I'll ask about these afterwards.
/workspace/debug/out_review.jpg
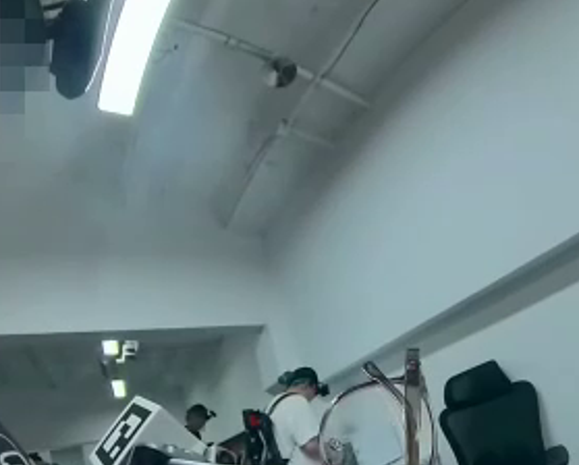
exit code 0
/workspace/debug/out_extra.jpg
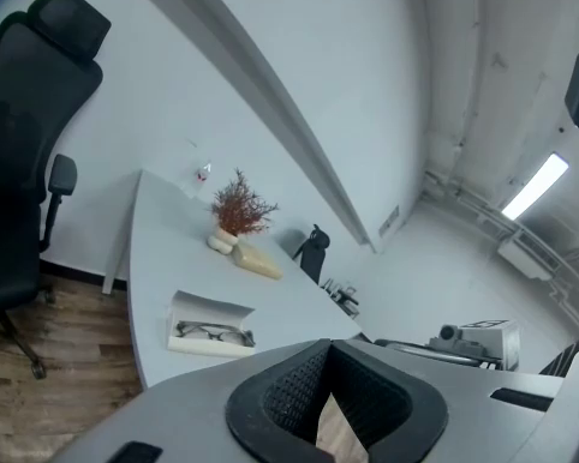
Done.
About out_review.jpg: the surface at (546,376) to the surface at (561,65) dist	1.50 m
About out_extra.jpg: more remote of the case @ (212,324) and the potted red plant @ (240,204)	The potted red plant
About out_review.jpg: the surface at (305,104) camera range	2.36 m
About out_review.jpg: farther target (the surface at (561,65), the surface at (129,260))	The surface at (129,260)
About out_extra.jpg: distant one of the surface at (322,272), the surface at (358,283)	The surface at (358,283)
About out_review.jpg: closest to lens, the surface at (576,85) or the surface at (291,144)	The surface at (576,85)
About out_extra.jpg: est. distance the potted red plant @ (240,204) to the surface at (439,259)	3.50 m
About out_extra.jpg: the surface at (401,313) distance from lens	2.57 m
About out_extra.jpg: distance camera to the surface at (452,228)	2.61 m
